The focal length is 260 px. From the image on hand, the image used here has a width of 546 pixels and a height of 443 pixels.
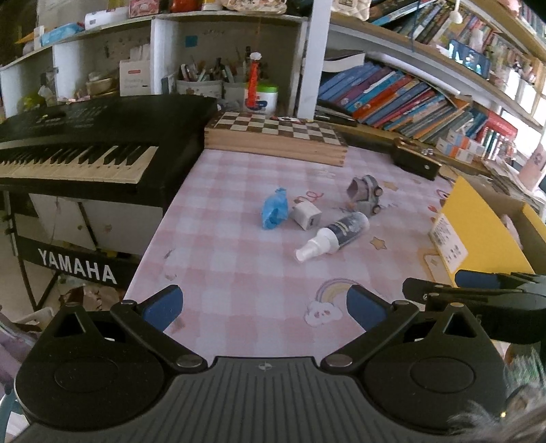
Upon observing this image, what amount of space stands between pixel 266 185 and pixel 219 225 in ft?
0.39

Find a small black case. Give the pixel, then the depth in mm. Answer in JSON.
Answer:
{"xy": [414, 160], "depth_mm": 516}

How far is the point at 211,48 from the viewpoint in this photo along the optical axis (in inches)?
26.66

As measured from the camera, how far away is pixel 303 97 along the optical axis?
53.5 centimetres

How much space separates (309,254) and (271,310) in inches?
3.02

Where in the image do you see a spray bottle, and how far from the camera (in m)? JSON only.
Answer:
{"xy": [336, 233], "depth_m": 0.285}

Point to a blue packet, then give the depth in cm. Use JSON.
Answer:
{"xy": [273, 211], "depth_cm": 31.1}

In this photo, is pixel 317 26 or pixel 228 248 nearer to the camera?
pixel 228 248

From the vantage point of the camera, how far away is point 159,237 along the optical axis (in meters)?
0.29

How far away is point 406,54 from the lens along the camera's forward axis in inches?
20.33

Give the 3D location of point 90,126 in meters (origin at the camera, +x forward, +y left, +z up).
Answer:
(0.462, 0.404, 0.234)

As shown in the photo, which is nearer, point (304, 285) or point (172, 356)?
point (172, 356)

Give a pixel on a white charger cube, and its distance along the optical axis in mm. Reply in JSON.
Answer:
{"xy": [306, 216], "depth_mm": 320}

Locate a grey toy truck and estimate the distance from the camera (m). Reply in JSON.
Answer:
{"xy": [364, 196], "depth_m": 0.343}

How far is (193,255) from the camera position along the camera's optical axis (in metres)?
0.28

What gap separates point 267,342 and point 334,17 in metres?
0.63

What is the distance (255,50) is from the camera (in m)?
0.67

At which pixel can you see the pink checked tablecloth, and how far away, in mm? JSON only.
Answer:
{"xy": [239, 273], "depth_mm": 267}

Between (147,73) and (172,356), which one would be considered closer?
(172,356)

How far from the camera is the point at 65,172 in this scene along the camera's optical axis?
0.36m

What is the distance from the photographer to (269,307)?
239 mm

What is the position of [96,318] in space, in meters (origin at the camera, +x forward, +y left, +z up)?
(0.076, 0.062, -0.034)

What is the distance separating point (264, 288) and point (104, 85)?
822 millimetres
